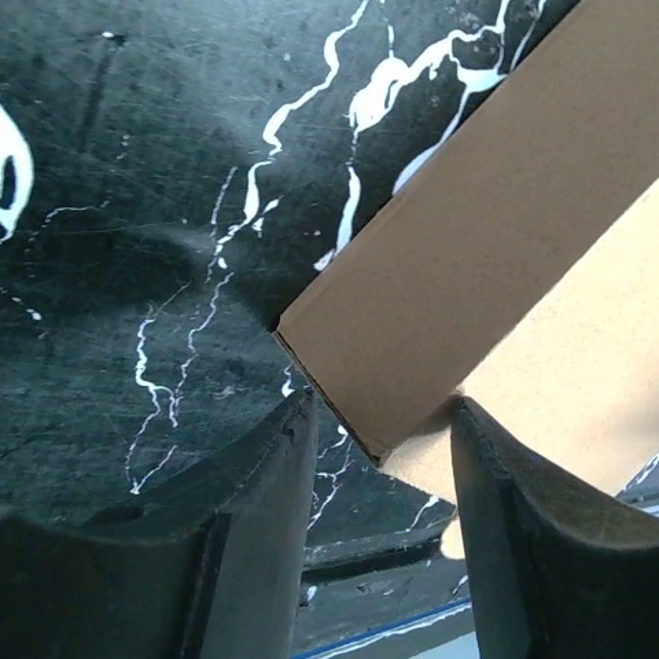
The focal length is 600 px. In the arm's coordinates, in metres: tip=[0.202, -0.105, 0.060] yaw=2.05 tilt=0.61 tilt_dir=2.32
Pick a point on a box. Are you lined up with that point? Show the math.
Box: pixel (588, 206)
Where the gripper would land if it went straight down: (354, 375)
Error right in the picture ~ 0.059 m
Error up in the picture ~ 0.039 m
Picture right, in the arm's axes = (cos(yaw), sin(yaw)) = (cos(2.05), sin(2.05)) = (-0.461, 0.887)
Picture up, in the arm's axes = (-sin(yaw), cos(yaw)) = (-0.887, -0.461)
Move = error right * picture right + error up * picture up = 0.059 * (-0.461, 0.887) + 0.039 * (-0.887, -0.461) = (-0.062, 0.034) m
New position = tip + move = (0.202, -0.105) + (-0.062, 0.034) = (0.140, -0.071) m
Distance to move = sqrt((-0.062)**2 + 0.034**2) = 0.071 m
Lined up (within 0.02 m)? 0.071 >= 0.02, so no
